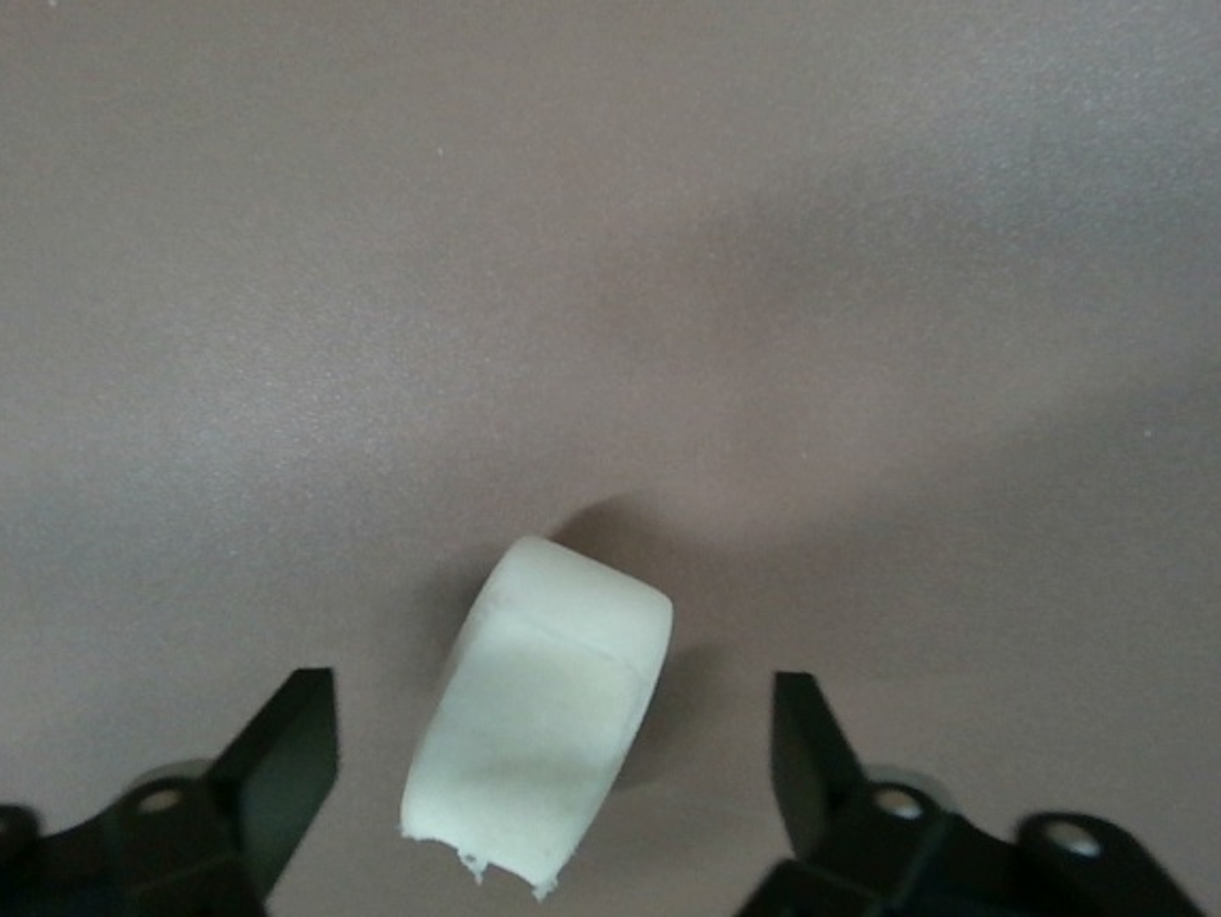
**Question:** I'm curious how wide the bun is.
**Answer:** Maybe 3.5 cm.

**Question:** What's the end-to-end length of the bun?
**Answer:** Around 6.2 cm long.

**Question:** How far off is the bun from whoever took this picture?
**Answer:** I'd estimate 14.7 cm.

